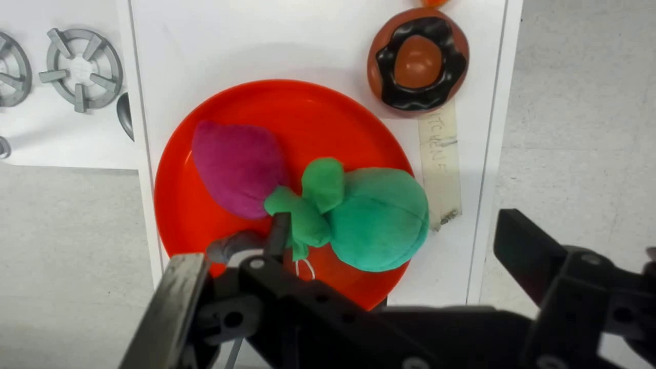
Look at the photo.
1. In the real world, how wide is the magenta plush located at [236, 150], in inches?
approximately 2.3 in
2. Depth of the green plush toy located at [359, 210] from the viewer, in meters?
approximately 0.215 m
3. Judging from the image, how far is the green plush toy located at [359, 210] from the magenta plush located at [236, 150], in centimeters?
approximately 8.4 cm
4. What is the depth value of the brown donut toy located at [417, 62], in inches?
approximately 8.7 in
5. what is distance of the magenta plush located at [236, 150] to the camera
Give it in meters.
approximately 0.230 m
